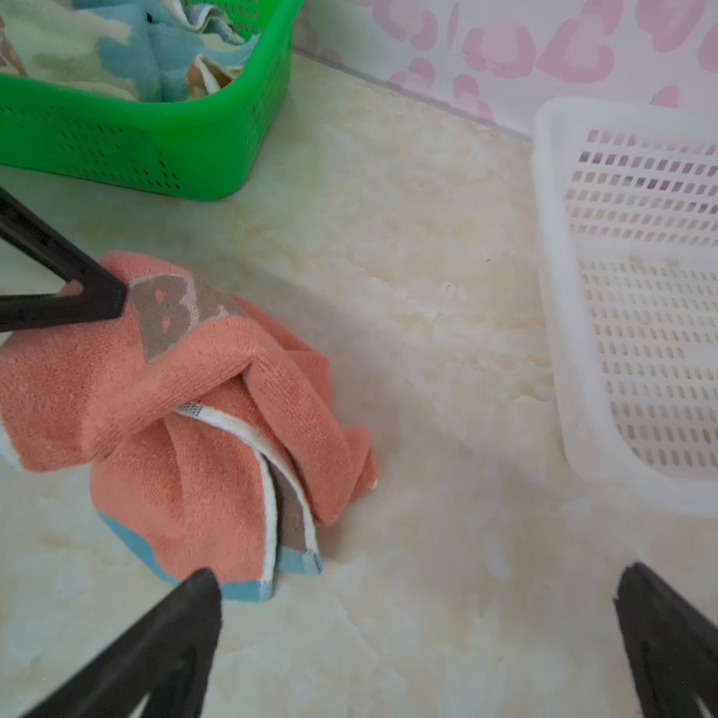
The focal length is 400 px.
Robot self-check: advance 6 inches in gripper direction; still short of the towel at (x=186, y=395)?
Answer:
no
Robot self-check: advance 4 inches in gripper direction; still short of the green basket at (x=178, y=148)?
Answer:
yes
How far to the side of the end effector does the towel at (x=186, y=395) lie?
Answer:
left 92 millimeters
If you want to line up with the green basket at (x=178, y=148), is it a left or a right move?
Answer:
left
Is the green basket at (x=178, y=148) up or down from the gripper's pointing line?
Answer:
up
